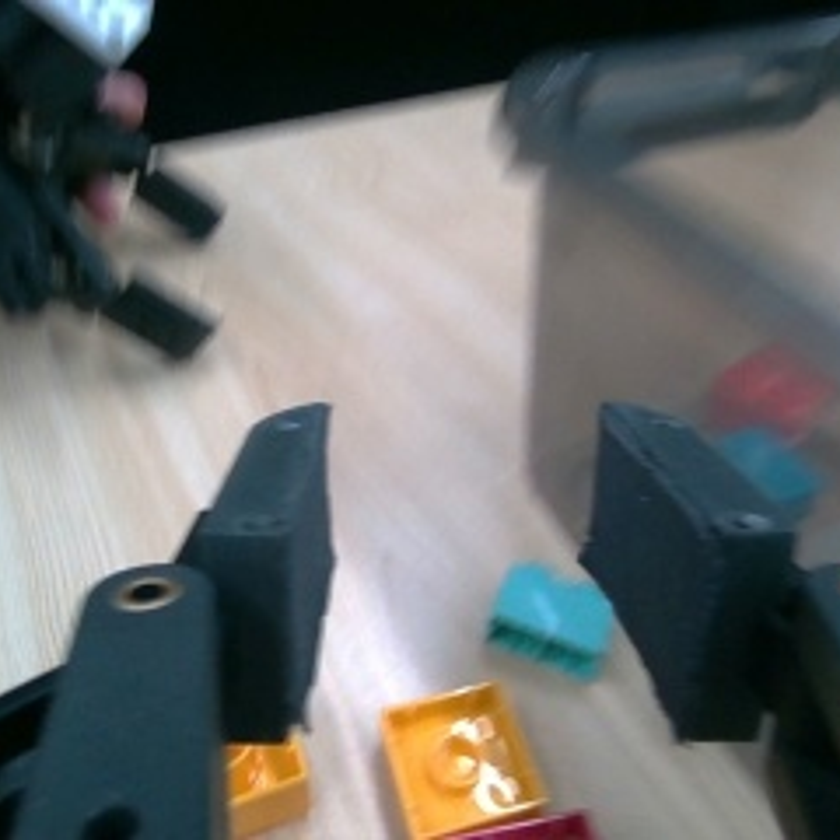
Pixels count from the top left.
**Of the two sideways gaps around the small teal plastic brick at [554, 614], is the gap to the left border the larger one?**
yes

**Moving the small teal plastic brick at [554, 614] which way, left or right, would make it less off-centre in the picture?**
left

